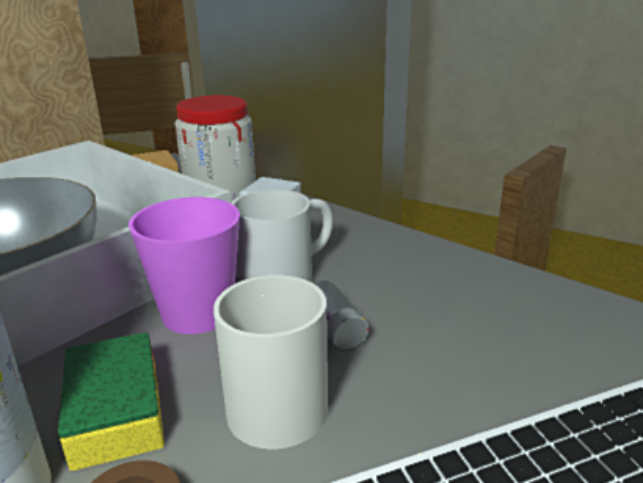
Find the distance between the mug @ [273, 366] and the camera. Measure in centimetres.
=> 36.3cm
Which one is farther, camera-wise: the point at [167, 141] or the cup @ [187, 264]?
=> the point at [167, 141]
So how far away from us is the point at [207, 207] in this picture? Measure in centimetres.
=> 53.2cm
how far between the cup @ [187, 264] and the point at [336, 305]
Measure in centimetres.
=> 12.2cm
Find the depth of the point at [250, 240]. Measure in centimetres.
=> 52.5cm
